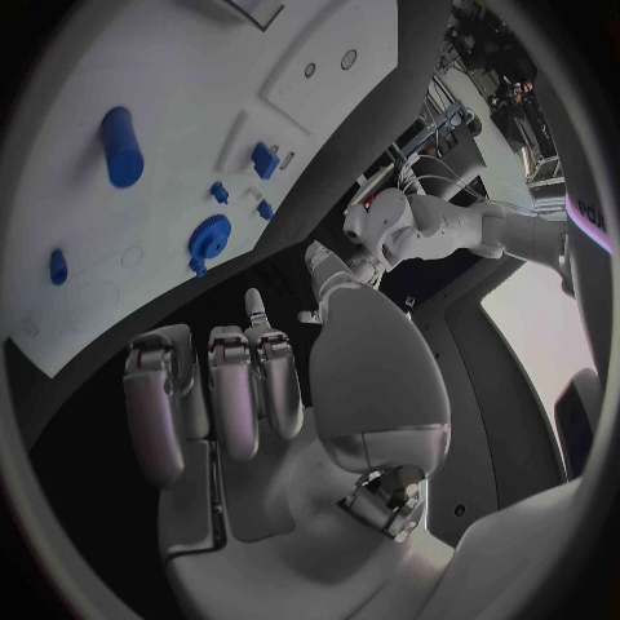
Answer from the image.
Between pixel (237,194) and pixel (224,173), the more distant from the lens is pixel (237,194).
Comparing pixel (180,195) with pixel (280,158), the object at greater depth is pixel (280,158).
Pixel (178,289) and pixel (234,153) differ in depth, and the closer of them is pixel (234,153).
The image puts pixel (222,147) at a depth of 11.8 centimeters.
